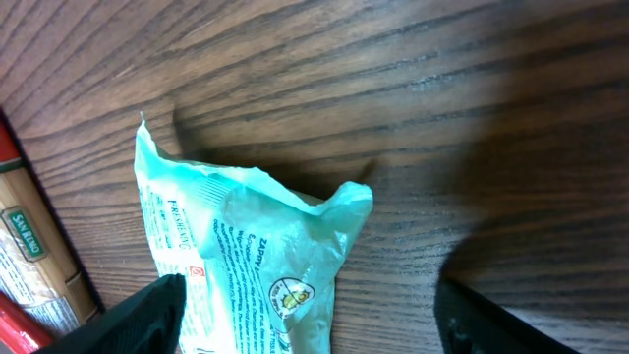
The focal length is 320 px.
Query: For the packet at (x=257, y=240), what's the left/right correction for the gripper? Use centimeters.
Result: left by 1.4
